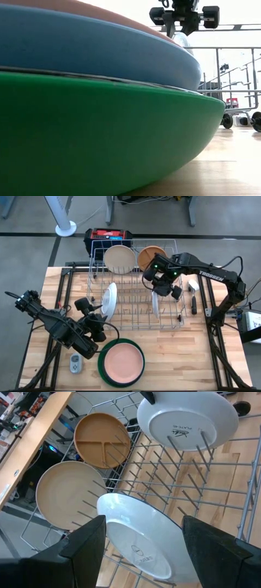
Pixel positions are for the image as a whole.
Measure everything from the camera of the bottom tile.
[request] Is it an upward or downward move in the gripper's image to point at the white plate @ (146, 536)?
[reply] down
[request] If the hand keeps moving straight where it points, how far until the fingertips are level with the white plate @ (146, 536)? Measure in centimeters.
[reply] 10.8
